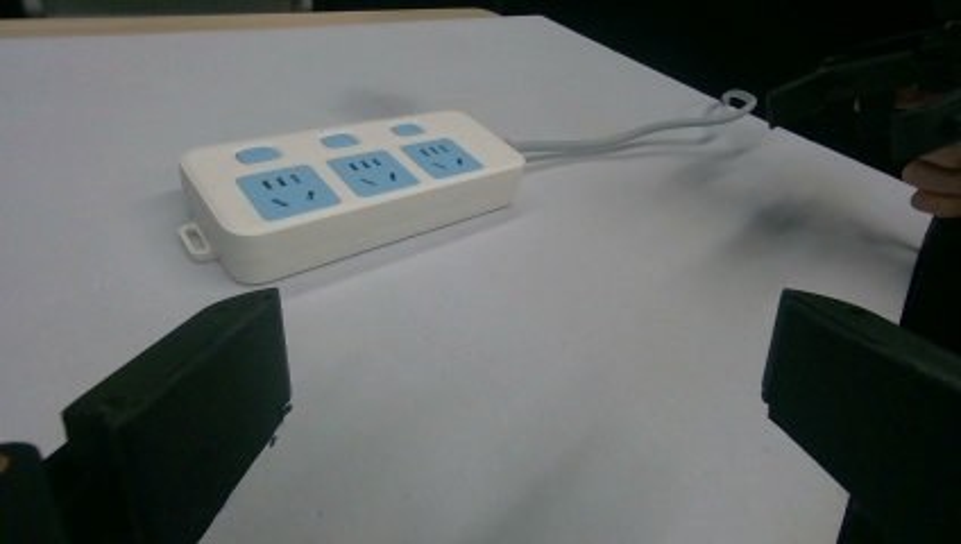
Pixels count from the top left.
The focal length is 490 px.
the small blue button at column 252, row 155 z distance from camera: 22.8 centimetres
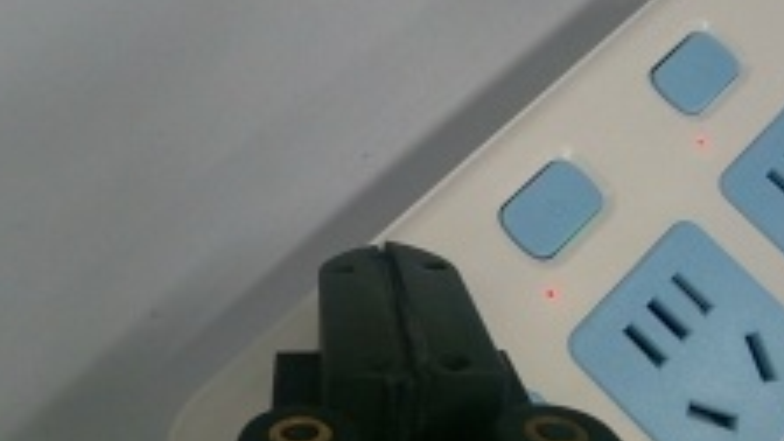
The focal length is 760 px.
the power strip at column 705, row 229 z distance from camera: 12.7 centimetres
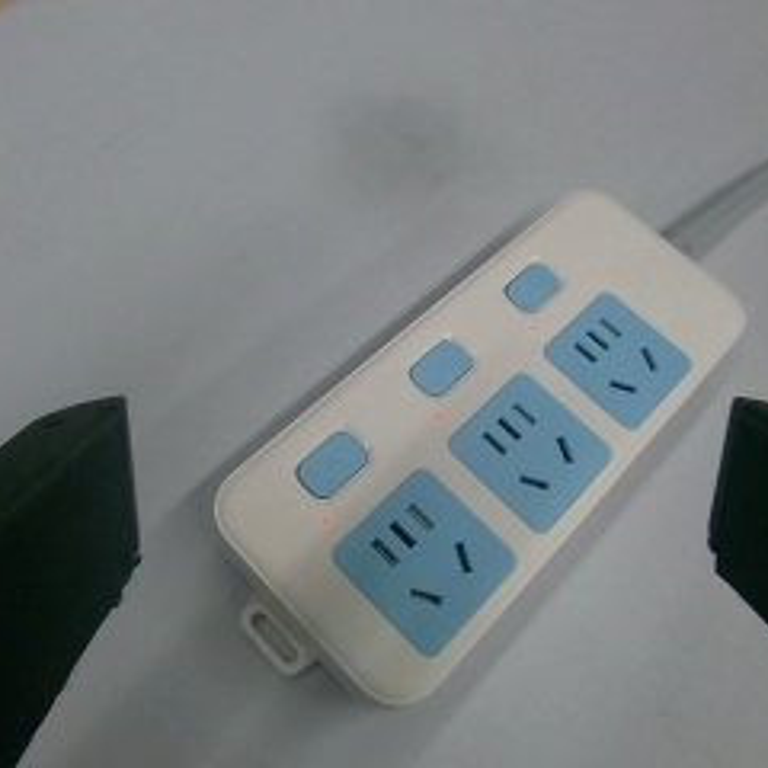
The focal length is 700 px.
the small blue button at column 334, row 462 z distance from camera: 17.9 centimetres
